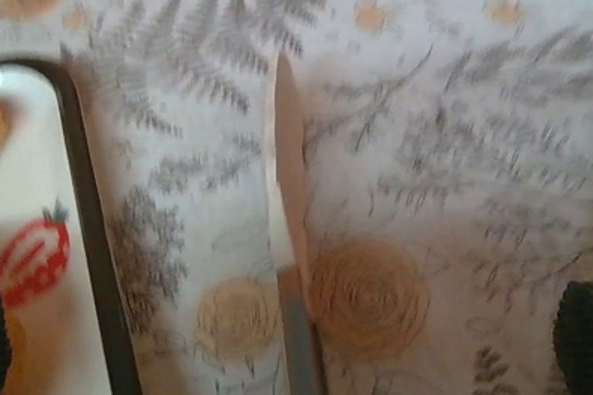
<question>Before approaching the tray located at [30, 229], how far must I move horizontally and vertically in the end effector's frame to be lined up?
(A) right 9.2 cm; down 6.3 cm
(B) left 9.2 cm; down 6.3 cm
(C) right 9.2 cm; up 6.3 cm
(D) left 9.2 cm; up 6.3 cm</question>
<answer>B</answer>
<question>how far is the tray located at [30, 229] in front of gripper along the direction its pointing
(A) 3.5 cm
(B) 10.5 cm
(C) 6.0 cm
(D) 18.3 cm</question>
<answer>B</answer>
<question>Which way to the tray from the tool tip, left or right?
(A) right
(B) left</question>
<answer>B</answer>
